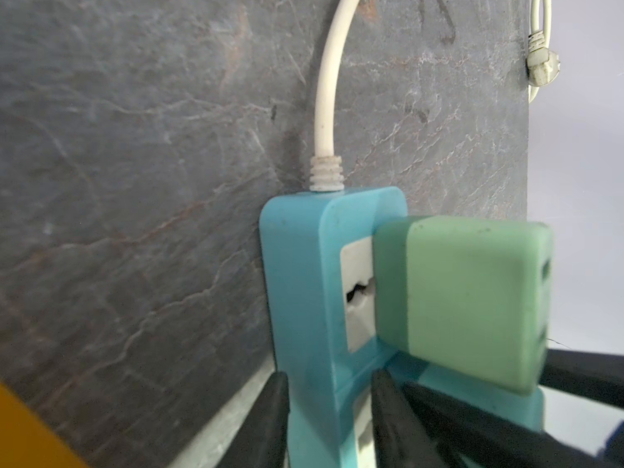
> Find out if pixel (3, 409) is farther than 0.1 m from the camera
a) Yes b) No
b
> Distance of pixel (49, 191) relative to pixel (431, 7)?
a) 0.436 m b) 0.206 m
b
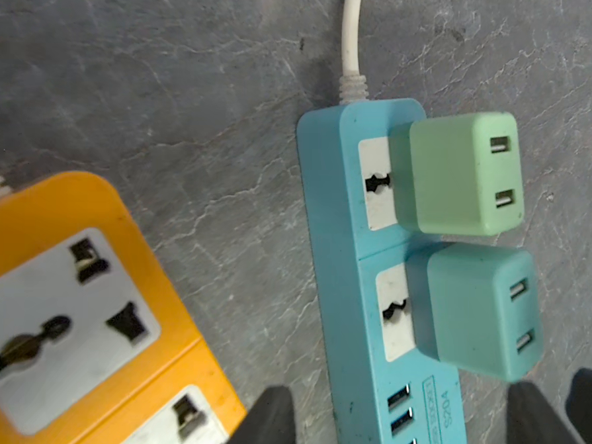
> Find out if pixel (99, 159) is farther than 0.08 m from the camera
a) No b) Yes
b
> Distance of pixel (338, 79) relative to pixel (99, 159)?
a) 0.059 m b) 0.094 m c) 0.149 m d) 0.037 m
b
